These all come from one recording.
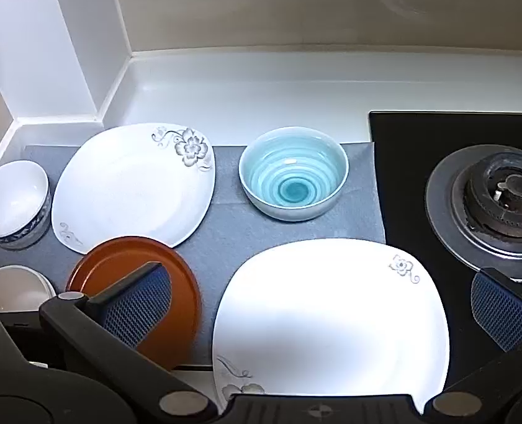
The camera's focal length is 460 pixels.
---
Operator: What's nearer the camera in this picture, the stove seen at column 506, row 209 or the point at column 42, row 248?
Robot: The stove seen at column 506, row 209
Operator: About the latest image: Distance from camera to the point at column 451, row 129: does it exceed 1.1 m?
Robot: No
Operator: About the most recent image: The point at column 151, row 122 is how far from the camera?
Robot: About 0.643 m
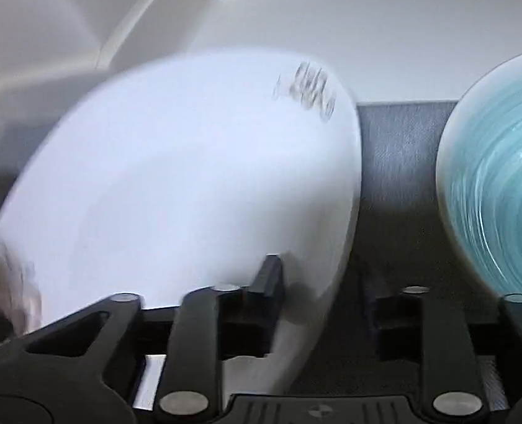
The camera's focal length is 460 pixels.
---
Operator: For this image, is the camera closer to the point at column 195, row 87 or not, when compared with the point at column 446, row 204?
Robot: No
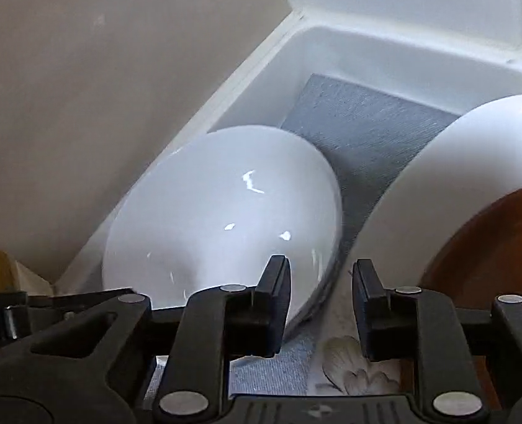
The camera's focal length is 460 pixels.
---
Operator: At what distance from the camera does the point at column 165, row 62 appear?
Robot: About 0.235 m
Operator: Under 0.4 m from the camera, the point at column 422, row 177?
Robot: Yes
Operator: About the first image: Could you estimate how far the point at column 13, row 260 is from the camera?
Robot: About 0.499 m
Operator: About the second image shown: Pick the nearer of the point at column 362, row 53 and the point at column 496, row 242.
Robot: The point at column 496, row 242
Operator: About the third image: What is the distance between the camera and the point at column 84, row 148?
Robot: About 0.220 m
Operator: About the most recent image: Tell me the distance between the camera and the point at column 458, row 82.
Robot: About 0.216 m
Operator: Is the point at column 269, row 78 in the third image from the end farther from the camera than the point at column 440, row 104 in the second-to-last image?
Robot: Yes
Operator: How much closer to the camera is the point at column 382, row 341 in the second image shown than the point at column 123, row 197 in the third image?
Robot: 0.156 m
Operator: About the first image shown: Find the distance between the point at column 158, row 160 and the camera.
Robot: About 0.566 m
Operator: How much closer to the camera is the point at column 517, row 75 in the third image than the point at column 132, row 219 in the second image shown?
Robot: 0.046 m
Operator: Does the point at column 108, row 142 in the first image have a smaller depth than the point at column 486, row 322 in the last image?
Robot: No
